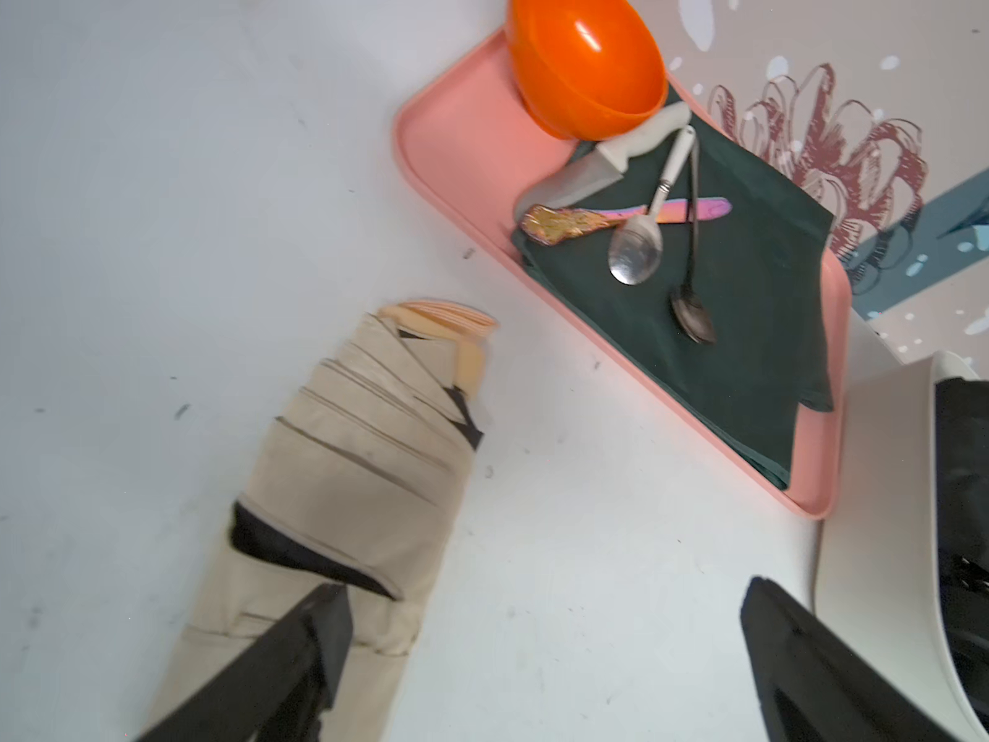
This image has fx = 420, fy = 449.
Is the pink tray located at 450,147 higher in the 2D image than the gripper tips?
Yes.
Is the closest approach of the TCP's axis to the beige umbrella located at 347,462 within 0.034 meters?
No
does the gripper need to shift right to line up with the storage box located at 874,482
Yes
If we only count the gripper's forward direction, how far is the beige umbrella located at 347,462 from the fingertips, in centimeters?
4.7 centimeters forward.
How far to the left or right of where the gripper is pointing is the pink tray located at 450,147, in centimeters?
For the pink tray located at 450,147: 5.8 centimeters to the left.
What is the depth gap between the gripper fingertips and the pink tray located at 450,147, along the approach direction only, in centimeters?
Close to 21.6 centimeters.
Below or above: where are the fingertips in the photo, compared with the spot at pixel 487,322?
In the photo, the fingertips are below the spot at pixel 487,322.
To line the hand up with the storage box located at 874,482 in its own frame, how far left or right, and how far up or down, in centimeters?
In the gripper's frame, pointing the fingers straight at the storage box located at 874,482 calls for a shift of 22.8 centimeters to the right and 11.3 centimeters down.
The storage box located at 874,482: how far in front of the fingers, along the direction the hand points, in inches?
6.3 inches from the fingertips.
